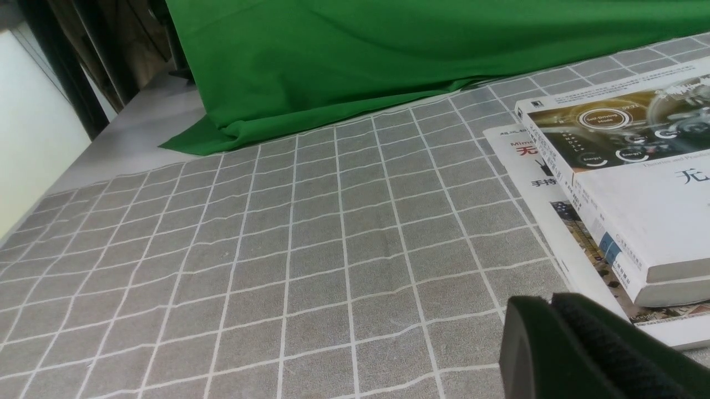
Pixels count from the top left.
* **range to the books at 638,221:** 27.9 cm
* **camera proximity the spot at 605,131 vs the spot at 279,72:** the spot at 605,131
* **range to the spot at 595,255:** 30.5 cm
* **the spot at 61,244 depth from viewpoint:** 48.3 cm
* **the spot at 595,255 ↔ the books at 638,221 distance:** 3.6 cm
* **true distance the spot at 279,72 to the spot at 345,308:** 32.6 cm
